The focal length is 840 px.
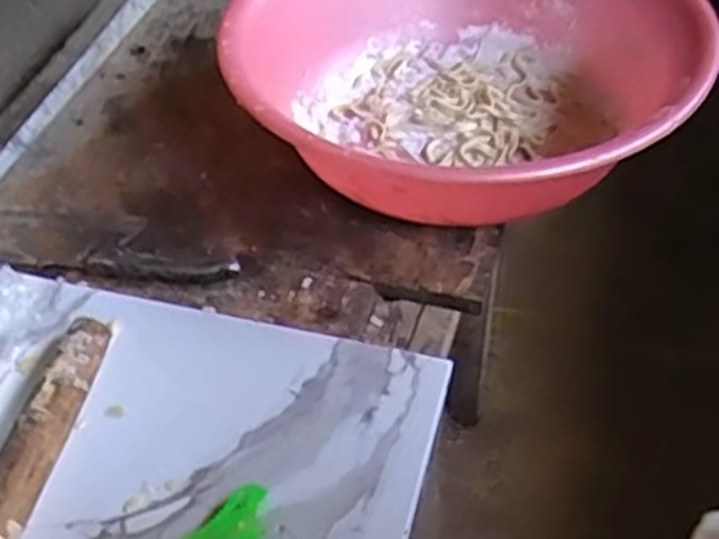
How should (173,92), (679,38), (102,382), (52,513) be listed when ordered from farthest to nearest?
(173,92) > (679,38) > (102,382) > (52,513)

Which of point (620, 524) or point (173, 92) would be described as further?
point (620, 524)

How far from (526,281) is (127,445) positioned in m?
1.291

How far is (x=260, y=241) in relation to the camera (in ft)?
2.363

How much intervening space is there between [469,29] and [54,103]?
4.596ft

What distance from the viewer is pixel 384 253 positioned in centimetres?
69.9

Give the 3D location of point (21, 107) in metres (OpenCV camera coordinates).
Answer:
(-0.828, -0.396, 2.045)

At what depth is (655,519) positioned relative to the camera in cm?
146.6

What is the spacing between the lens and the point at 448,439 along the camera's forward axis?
1.534 meters

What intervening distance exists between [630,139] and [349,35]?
37.4 centimetres

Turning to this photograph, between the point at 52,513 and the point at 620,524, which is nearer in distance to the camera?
the point at 52,513

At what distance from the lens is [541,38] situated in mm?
885

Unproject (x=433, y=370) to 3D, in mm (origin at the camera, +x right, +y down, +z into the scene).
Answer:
(53, 73, 604)

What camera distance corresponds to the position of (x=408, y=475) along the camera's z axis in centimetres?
54.4

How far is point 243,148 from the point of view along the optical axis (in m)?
0.792

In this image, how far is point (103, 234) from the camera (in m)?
0.719

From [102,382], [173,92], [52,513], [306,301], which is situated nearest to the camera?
[52,513]

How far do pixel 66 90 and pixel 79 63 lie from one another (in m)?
0.159

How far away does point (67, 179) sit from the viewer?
2.564 ft

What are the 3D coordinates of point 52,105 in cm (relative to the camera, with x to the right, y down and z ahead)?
(-74.2, -39.7, 202.0)

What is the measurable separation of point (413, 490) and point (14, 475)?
252 mm

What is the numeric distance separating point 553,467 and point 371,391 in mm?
999

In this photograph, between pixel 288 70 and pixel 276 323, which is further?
pixel 288 70
